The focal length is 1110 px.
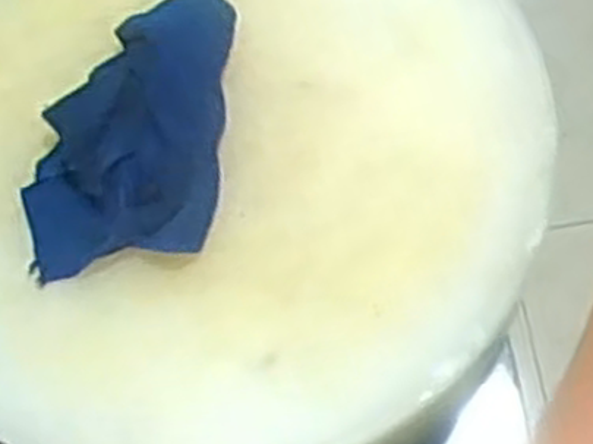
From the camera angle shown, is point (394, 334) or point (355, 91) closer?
point (394, 334)

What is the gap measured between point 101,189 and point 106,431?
0.121m

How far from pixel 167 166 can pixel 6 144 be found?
10.6 centimetres

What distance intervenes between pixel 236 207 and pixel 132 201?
0.181ft

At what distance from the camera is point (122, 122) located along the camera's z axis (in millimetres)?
568

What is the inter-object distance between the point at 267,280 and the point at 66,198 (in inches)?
4.32

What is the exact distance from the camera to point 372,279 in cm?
56.3

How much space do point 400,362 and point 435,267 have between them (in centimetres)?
5.6

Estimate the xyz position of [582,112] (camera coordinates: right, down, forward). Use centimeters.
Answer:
(43.1, -16.6, 166.0)

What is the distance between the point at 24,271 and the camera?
1.876 feet

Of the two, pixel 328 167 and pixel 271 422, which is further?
pixel 328 167

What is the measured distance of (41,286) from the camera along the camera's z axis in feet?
1.846

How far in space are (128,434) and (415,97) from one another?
234mm

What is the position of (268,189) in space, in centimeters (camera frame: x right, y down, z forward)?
(-1.5, -1.7, 58.7)

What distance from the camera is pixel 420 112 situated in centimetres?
59.9

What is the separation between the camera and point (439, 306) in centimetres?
54.8

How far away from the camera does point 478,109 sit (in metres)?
0.595

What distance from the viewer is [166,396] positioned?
53.4 cm

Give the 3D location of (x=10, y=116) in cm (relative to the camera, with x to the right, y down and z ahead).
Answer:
(-15.9, -5.9, 62.0)

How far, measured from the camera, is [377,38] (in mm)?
608
